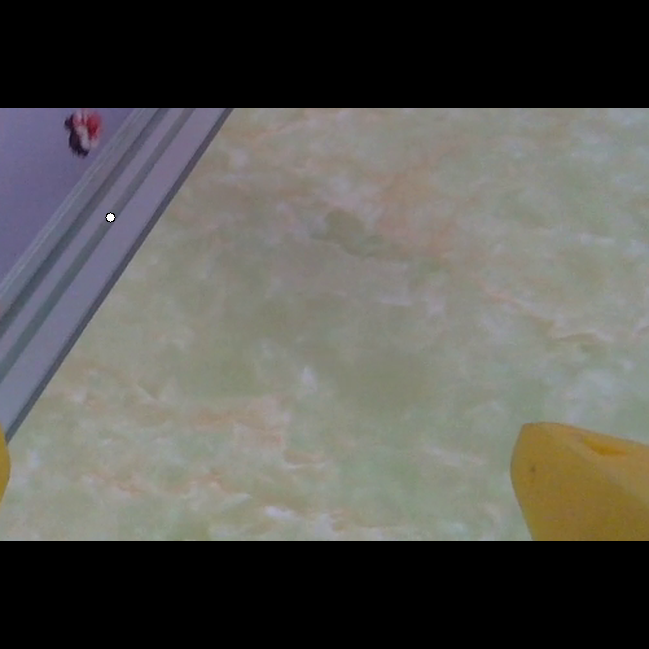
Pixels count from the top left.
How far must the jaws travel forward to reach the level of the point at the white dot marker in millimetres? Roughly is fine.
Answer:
256 mm
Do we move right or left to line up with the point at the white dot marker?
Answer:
left
